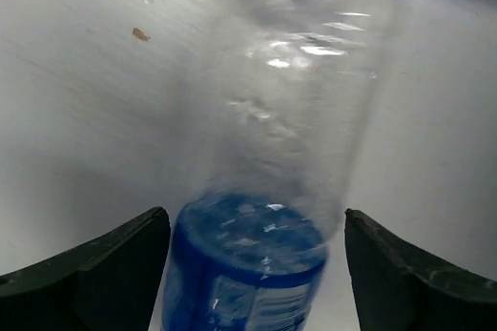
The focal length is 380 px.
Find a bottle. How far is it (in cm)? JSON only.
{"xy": [293, 56], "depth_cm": 16.3}
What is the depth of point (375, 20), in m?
0.162
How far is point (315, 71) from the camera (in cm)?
16.6
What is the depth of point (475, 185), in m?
0.200
